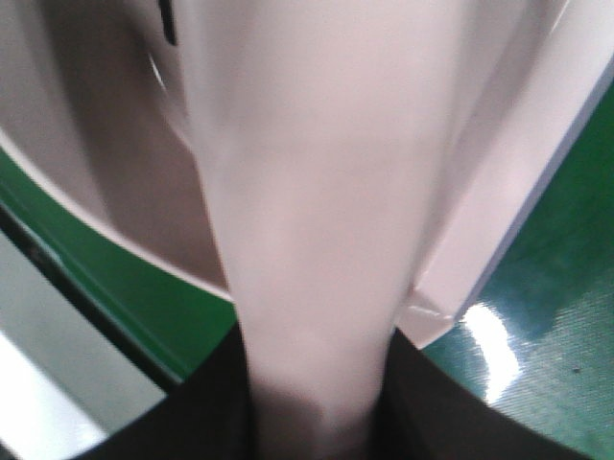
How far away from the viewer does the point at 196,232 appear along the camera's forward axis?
0.169m

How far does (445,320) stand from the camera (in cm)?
18.2

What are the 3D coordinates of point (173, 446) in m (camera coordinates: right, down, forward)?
(-0.017, 0.030, 0.061)

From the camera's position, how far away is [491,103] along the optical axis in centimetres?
17.9

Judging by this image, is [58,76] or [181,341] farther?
[181,341]

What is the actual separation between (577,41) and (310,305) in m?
0.121

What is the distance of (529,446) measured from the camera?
0.061m

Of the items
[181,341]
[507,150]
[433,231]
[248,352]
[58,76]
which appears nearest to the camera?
[248,352]

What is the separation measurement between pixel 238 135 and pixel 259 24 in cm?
1.6

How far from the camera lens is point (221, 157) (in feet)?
0.246

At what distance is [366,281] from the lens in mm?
80

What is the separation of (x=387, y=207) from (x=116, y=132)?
4.79 inches

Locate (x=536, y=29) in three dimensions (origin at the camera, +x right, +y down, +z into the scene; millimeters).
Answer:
(79, -64, 165)

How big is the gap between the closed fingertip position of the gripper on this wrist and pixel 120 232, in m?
0.062

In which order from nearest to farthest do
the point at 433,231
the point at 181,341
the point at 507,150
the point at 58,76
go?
the point at 58,76 → the point at 507,150 → the point at 433,231 → the point at 181,341

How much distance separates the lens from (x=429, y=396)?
0.074m

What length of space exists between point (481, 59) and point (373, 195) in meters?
0.130

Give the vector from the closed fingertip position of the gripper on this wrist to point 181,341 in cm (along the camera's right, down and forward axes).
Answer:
(-6.0, 3.0, 10.5)

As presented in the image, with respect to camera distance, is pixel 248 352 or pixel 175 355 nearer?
pixel 248 352

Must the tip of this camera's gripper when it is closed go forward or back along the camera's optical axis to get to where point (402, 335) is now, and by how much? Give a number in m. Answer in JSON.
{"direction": "back", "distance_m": 0.021}

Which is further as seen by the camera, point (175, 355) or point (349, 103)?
point (175, 355)

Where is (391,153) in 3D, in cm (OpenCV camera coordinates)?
(1.3, -1.0, 7.5)

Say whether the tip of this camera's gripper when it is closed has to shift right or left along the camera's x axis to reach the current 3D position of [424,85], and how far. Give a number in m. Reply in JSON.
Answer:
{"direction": "right", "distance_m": 0.018}

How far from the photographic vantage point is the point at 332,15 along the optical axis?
6.8 cm

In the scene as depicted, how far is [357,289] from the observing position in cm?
8.0

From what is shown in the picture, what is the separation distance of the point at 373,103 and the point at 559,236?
122 mm

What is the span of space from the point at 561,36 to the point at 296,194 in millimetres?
131
